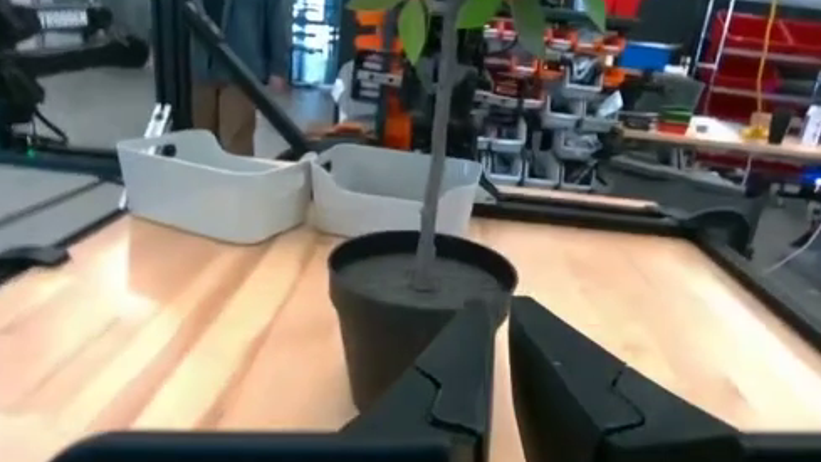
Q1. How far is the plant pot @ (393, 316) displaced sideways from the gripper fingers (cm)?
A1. Left: 4 cm.

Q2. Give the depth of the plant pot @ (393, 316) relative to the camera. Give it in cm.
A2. 29 cm.

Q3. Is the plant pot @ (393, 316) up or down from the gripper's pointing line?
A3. Down.

